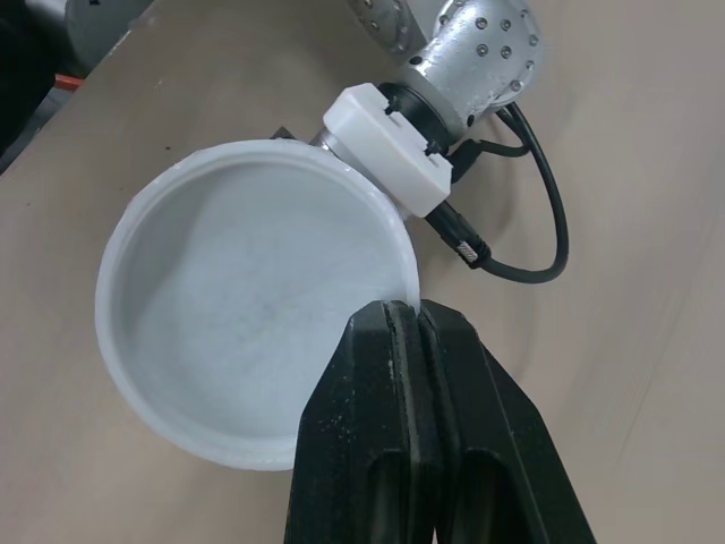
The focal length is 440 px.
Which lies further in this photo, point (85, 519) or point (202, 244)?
point (85, 519)

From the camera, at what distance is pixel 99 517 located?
0.655ft

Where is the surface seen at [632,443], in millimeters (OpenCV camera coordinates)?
(169, 108, 276)

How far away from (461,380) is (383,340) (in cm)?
1.5

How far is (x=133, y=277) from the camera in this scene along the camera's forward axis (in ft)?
0.315

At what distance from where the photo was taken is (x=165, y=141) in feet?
0.734

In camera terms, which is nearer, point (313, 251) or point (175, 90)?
point (313, 251)

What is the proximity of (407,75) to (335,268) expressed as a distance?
135 mm

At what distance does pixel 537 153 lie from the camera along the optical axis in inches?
9.49

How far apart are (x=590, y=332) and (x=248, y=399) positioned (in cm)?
24.0

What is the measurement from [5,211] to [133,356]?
16.4 cm

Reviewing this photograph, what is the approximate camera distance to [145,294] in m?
0.099

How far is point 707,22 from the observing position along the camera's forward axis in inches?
12.84

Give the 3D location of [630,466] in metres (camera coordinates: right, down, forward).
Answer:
(0.166, 0.121, 0.274)

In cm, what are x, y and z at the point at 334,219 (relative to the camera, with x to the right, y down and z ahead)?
(-0.7, -1.2, 10.2)

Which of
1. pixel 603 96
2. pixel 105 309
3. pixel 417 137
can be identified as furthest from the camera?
pixel 603 96

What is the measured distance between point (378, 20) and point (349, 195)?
0.554 feet

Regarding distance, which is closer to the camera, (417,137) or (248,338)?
(248,338)

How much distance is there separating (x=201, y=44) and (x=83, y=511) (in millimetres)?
235

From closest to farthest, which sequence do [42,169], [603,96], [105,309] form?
[105,309] → [42,169] → [603,96]

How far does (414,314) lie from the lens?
85 millimetres

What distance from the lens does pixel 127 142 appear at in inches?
8.63

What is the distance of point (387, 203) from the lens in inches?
3.75
